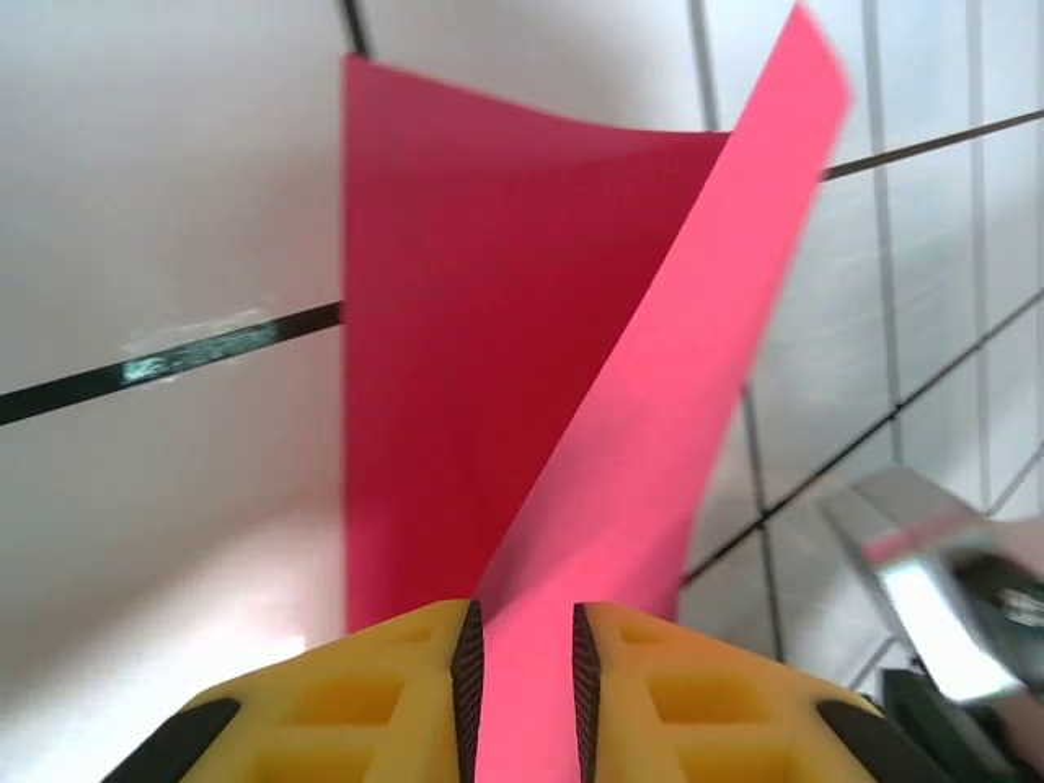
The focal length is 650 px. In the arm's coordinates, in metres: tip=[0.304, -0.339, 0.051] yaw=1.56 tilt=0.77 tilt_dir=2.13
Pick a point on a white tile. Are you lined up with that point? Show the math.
White tile: at (599, 61)
Where the gripper would land if lowered straight down: (389, 557)
Offset right in the image ≈ 0.053 m
Offset up in the image ≈ 0.108 m
Image right, in the arm's axes = (cos(yaw), sin(yaw)) = (cos(1.56), sin(1.56)) = (0.011, 1.000)
Image up, in the arm's axes = (-sin(yaw), cos(yaw)) = (-1.000, 0.011)
Move = offset right × image right + offset up × image up = 0.053 × (0.011, 1.000) + 0.108 × (-1.000, 0.011) = (-0.107, 0.054) m
Target = tip + move = (0.304, -0.339) + (-0.107, 0.054) = (0.197, -0.285) m
Distance to move = √((-0.107)² + 0.054²) = 0.120 m
Lined up (within 0.02 m)? 0.120 ≥ 0.02, so no
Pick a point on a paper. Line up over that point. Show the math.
Paper: at (557, 318)
Where the gripper would land if lowered straight down: (389, 557)
Offset right in the image ≈ 0.041 m
Offset up in the image ≈ 0.047 m
Image right, in the arm's axes = (cos(yaw), sin(yaw)) = (cos(1.56), sin(1.56)) = (0.011, 1.000)
Image up, in the arm's axes = (-sin(yaw), cos(yaw)) = (-1.000, 0.011)
Move = offset right × image right + offset up × image up = 0.041 × (0.011, 1.000) + 0.047 × (-1.000, 0.011) = (-0.047, 0.042) m
Target = tip + move = (0.304, -0.339) + (-0.047, 0.042) = (0.257, -0.297) m
Distance to move = √((-0.047)² + 0.042²) = 0.063 m
Lined up already (within 0.02 m)? 0.063 ≥ 0.02, so no
